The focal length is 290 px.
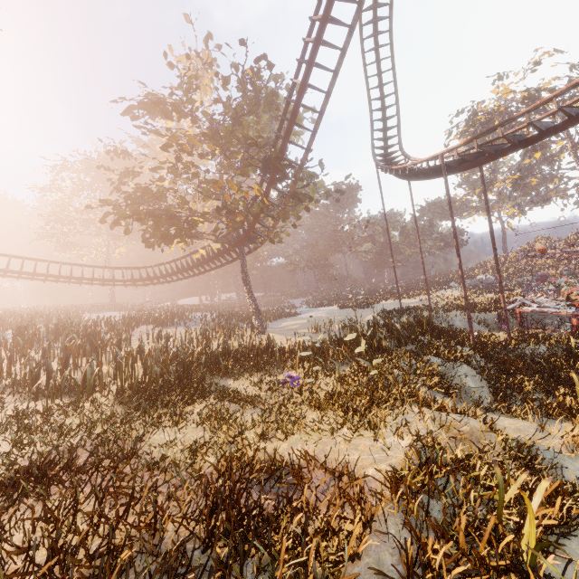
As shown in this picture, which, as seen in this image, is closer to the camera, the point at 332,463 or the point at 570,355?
the point at 332,463

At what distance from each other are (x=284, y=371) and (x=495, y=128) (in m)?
13.1

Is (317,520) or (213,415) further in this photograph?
(213,415)

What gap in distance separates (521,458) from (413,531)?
3.44 m

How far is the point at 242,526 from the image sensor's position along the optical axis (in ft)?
11.8

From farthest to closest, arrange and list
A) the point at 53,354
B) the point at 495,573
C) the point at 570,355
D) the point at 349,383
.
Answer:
the point at 53,354, the point at 570,355, the point at 349,383, the point at 495,573

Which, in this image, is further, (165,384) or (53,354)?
(53,354)

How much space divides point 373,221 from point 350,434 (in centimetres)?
7505

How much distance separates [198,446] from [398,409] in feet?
14.2

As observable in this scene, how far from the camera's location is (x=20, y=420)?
7.02m

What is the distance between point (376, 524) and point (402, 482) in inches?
26.9

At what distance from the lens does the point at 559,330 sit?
49.6 feet

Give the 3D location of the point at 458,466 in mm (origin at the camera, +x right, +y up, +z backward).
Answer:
(2602, -2728, -4465)

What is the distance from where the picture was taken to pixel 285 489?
484cm

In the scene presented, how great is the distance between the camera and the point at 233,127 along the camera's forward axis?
16531mm

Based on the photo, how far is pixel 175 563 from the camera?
3.18m

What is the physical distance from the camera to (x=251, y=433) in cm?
679

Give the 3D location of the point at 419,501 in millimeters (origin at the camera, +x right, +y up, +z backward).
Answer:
(1754, -2867, -3912)

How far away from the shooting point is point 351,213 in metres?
73.8

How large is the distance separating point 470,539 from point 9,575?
4.99 metres

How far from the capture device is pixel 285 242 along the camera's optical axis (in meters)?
77.5

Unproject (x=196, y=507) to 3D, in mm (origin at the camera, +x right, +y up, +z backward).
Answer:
(-1225, -2886, -3824)

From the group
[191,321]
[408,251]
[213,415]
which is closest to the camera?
[213,415]
